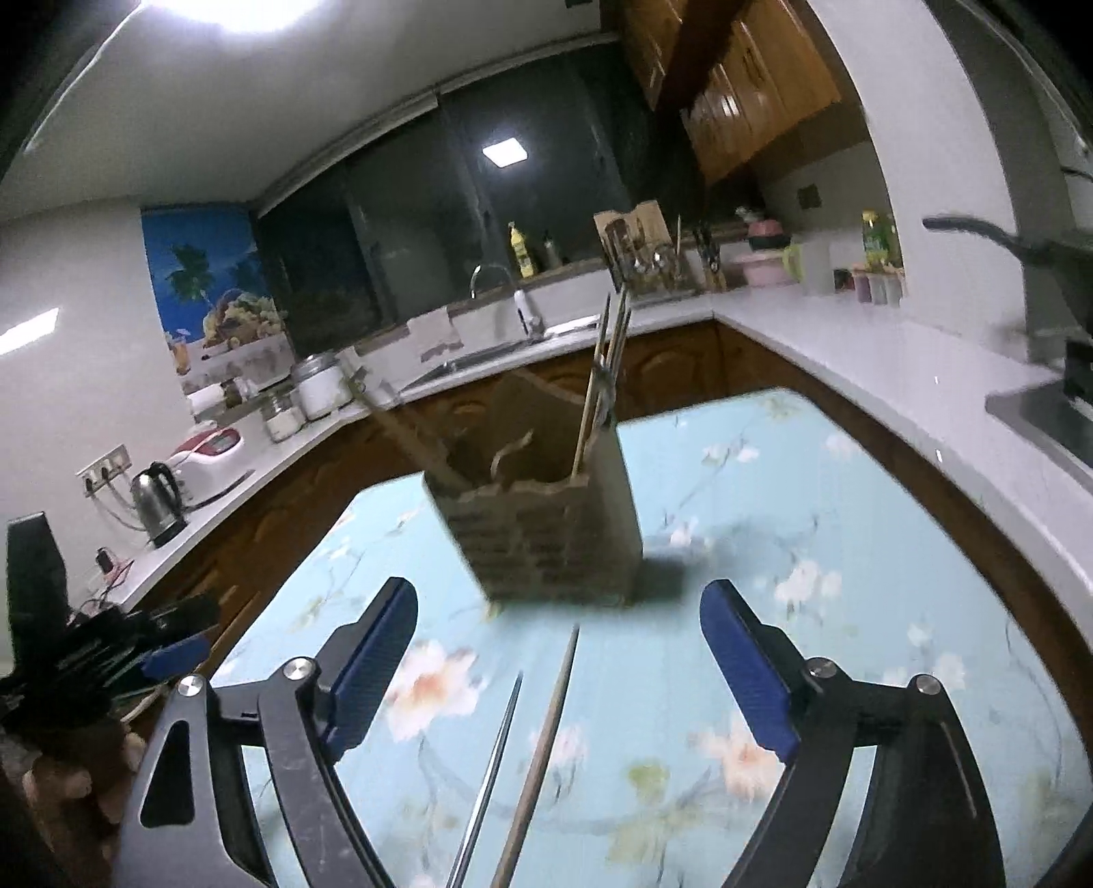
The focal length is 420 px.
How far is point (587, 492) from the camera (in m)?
0.282
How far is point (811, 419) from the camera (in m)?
0.488
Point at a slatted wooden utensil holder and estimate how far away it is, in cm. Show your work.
Location: (537, 535)
Edges: (501, 380), (556, 600)
Size in pixels = sqrt((556 - 501)^2 + (600 - 380)^2) = 227 px
Real size: about 18.9 cm
Distance = focal length * real size / size in pixels = 420 * 18.9 / 227 = 35.0 cm
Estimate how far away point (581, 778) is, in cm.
19.9
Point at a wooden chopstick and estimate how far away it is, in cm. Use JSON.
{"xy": [533, 784], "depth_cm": 20.2}
